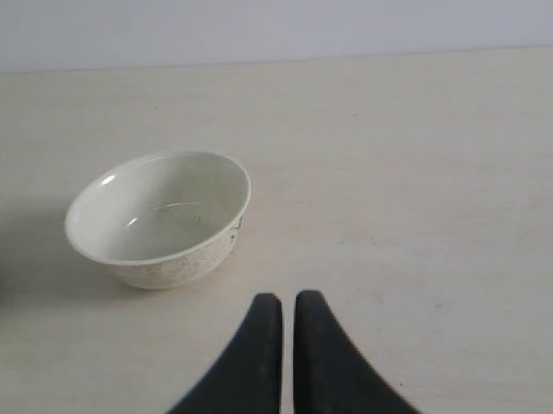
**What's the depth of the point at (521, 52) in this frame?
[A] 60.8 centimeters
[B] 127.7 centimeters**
A

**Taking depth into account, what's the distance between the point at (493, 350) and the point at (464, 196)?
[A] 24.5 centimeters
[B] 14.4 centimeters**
B

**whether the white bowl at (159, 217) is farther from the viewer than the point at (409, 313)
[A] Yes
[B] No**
A

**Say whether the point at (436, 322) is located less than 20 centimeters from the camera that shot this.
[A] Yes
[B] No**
B

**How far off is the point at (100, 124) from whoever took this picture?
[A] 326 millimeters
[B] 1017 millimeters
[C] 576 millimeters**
C

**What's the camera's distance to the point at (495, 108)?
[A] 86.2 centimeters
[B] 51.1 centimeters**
B

